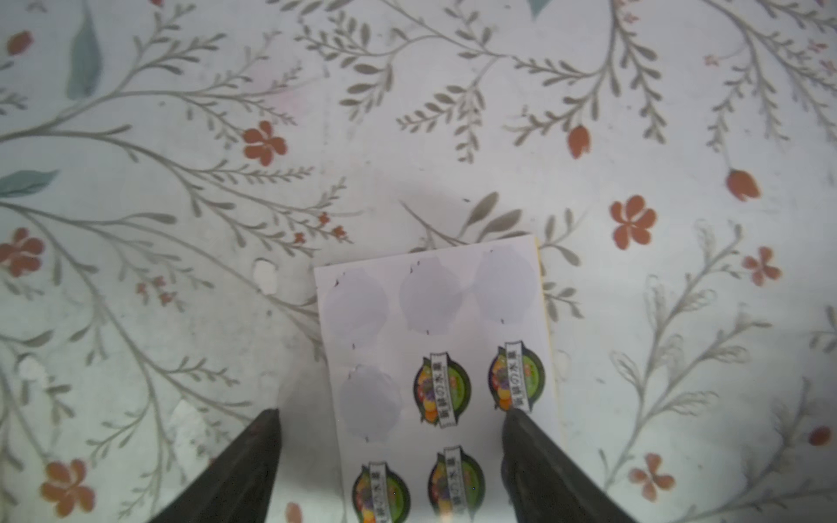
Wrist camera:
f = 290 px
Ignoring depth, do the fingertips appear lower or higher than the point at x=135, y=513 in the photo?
higher
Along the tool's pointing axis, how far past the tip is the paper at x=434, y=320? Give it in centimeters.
1.2 cm
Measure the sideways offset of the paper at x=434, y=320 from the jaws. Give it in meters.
right: 0.011 m
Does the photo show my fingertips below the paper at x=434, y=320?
yes
